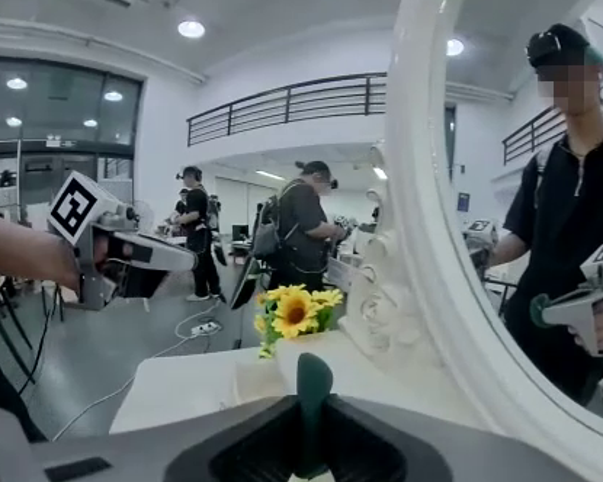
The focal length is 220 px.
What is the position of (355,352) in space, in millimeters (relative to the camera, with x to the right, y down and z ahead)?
(92, 188, 336)

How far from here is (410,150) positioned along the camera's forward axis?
0.244 metres

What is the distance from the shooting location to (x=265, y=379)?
0.315 metres

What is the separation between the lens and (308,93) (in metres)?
3.901

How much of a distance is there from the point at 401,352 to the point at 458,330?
10.1 cm

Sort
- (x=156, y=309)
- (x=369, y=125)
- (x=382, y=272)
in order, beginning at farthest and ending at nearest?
(x=369, y=125) → (x=156, y=309) → (x=382, y=272)

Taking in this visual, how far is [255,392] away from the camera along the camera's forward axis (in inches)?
11.14

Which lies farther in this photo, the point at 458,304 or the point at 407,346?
the point at 407,346

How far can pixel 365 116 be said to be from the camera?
3502 millimetres

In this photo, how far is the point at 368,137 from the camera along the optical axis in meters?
3.496

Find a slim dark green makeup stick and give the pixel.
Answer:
(314, 386)

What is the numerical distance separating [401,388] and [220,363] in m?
0.371

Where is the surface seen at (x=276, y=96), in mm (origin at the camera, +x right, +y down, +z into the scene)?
(-497, -2878, 4159)

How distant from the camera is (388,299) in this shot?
268 millimetres

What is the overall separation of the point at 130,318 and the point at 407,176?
9.692 ft

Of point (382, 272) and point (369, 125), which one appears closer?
point (382, 272)

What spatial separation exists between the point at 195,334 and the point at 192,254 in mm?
2055

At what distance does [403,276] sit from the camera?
0.257 meters
